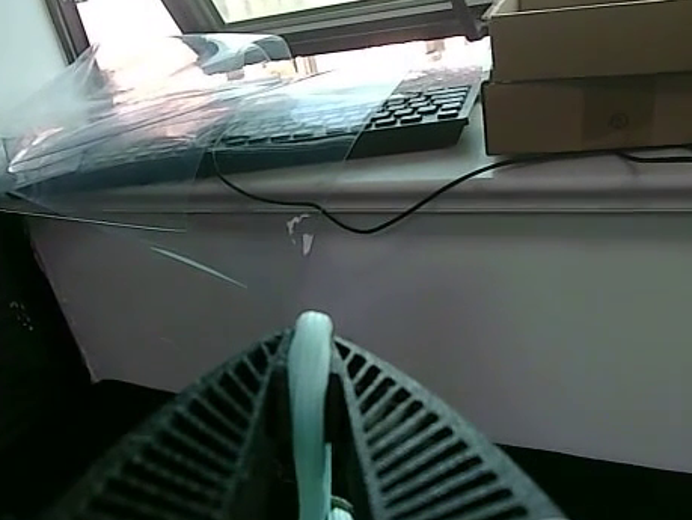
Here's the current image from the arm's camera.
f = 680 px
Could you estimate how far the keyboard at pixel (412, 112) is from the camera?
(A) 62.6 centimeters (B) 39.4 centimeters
(A)

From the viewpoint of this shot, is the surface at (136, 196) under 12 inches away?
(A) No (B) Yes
(A)

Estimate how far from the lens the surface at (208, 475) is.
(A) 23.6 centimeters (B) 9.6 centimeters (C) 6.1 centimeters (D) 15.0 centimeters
(B)

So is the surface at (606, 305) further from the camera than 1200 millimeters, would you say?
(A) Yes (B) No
(B)

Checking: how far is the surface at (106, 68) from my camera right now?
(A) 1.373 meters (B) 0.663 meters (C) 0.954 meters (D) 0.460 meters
(C)

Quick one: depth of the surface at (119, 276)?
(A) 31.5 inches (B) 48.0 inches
(A)

